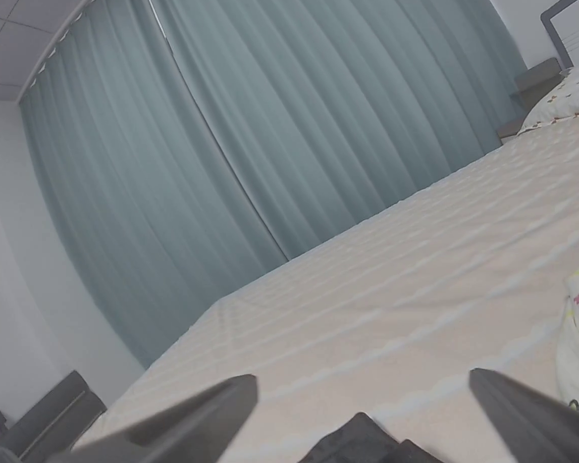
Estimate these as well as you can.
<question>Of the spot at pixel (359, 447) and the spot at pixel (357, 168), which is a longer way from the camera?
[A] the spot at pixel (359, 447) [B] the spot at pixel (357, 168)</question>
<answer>B</answer>
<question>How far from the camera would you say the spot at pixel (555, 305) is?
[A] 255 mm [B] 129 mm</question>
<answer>B</answer>
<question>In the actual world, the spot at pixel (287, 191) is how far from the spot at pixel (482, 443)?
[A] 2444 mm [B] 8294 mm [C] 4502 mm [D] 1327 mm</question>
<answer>D</answer>
